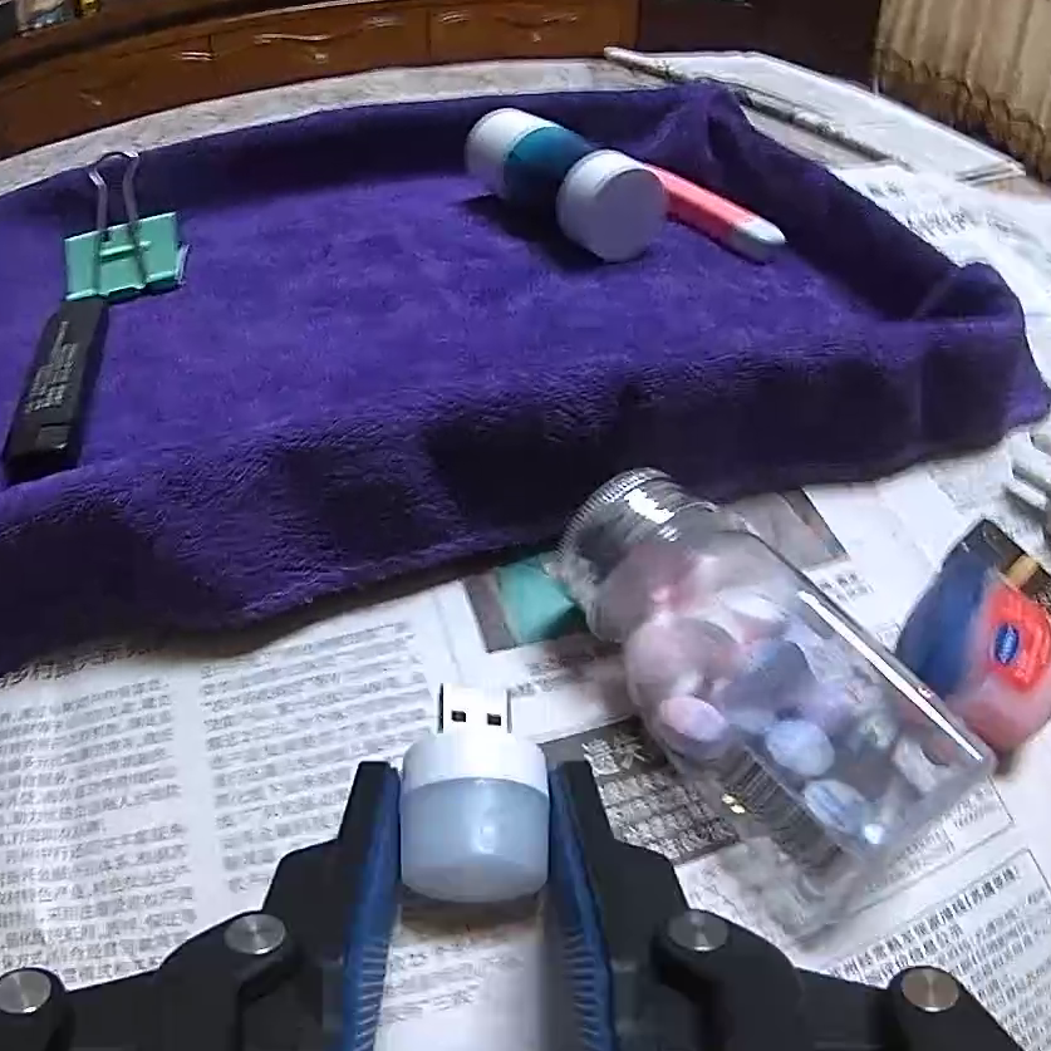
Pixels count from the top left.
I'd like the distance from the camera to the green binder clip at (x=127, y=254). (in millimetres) Roughly 228 millimetres.
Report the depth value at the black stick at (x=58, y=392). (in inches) Roughly 7.1 inches.
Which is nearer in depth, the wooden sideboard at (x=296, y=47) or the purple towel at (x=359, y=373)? The purple towel.
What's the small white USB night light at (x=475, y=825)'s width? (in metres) Roughly 0.022 metres.
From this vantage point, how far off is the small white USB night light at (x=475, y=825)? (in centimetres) Roughly 10.5 centimetres.
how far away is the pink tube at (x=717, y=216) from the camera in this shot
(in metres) Roughly 0.247 metres.
